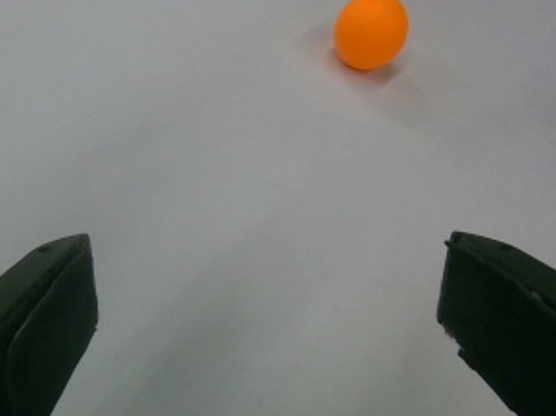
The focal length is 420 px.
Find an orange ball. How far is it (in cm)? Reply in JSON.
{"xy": [370, 23], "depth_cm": 21.9}
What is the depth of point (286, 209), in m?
0.191
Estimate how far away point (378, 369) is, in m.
0.158
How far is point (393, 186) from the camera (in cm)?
20.4
